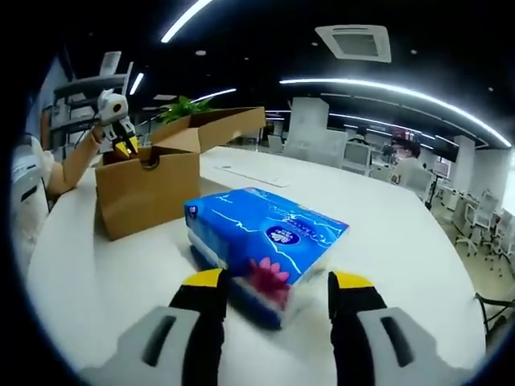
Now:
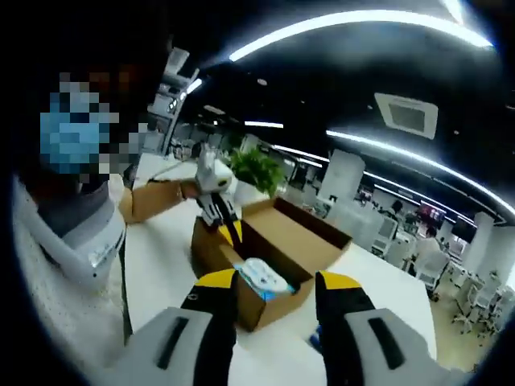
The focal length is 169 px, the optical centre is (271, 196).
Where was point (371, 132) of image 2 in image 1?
[324, 70]
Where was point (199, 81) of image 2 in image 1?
[140, 75]
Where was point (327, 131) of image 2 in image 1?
[280, 82]
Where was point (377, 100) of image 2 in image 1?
[320, 34]
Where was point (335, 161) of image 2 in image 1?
[296, 109]
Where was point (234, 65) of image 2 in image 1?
[168, 46]
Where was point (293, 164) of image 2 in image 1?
hidden
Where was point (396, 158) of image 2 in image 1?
[358, 93]
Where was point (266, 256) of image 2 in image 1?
hidden
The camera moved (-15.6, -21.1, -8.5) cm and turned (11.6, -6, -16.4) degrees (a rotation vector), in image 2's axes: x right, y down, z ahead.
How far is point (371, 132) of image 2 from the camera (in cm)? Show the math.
Match in image 1: (324, 70)
Lens distortion: too large to triangulate
Depth by eye ~ 304.9 cm
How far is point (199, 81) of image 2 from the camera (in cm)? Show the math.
Match in image 1: (140, 75)
Lens distortion: too large to triangulate
Depth by eye ~ 352.3 cm
